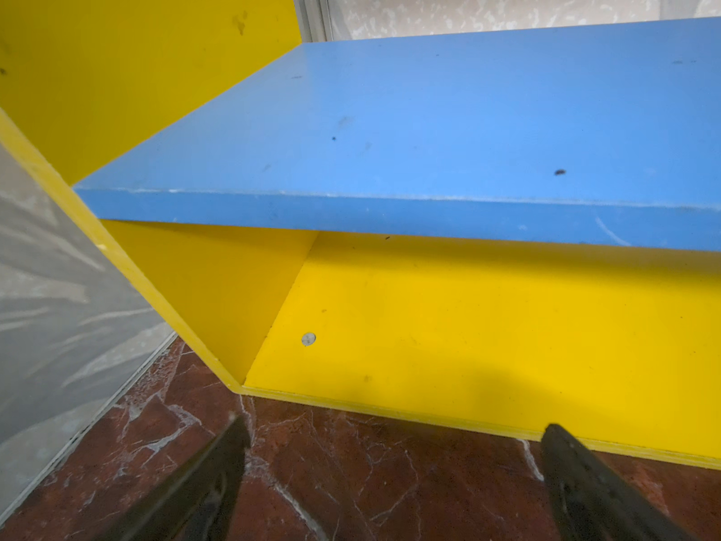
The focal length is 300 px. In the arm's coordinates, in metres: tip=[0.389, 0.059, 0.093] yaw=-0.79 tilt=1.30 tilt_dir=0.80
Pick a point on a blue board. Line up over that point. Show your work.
Blue board: pixel (476, 117)
Going straight down, the gripper lands at: (403, 512)
Error right in the picture ≈ 0.039 m
Error up in the picture ≈ 0.083 m
Picture right, in the arm's axes = (cos(yaw), sin(yaw)) = (cos(-0.79), sin(-0.79)) = (0.704, -0.710)
Picture up, in the arm's axes = (-sin(yaw), cos(yaw)) = (0.710, 0.704)
Move = error right * picture right + error up * picture up = 0.039 * (0.704, -0.710) + 0.083 * (0.710, 0.704) = (0.086, 0.031) m
New position = tip + move = (0.389, 0.059) + (0.086, 0.031) = (0.475, 0.090) m
Distance to move = sqrt(0.086^2 + 0.031^2) = 0.091 m
Lined up before moving (within 0.02 m)? 0.091 >= 0.02, so no
